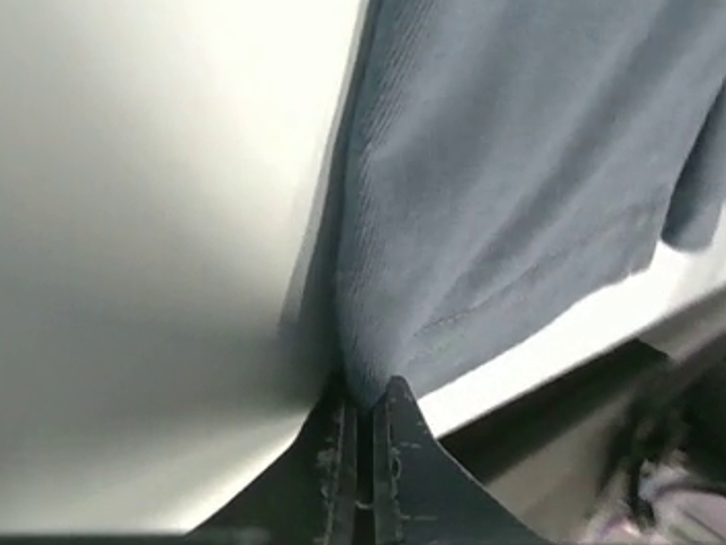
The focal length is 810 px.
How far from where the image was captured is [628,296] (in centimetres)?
28.2

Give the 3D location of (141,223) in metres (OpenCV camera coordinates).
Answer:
(-0.026, -0.006, 0.096)

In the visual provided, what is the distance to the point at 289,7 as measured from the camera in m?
0.10

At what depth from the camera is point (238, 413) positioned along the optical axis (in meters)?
0.13

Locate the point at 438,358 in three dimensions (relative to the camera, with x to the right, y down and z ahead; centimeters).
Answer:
(1.6, 1.8, 17.2)

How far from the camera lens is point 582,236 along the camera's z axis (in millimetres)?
205

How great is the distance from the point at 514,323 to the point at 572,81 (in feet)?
0.21

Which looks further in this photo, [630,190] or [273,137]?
[630,190]

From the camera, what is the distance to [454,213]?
145 millimetres

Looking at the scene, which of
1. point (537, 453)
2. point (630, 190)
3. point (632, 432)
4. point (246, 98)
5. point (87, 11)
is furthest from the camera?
point (632, 432)

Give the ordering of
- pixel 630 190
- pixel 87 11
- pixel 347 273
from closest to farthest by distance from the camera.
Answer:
1. pixel 87 11
2. pixel 347 273
3. pixel 630 190

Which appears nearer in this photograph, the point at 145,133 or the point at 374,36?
the point at 145,133

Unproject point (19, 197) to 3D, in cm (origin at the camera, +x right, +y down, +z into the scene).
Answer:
(-3.5, -0.8, 8.2)

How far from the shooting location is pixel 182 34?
0.286ft

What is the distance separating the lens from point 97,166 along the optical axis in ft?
0.29

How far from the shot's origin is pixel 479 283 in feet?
0.55

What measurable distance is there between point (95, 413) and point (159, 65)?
47mm

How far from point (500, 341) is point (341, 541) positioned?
0.13 metres

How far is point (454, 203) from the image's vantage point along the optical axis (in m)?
0.14

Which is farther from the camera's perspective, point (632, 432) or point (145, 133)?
point (632, 432)

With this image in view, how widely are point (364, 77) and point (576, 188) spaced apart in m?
0.08

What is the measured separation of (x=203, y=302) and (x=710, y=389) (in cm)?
36.4
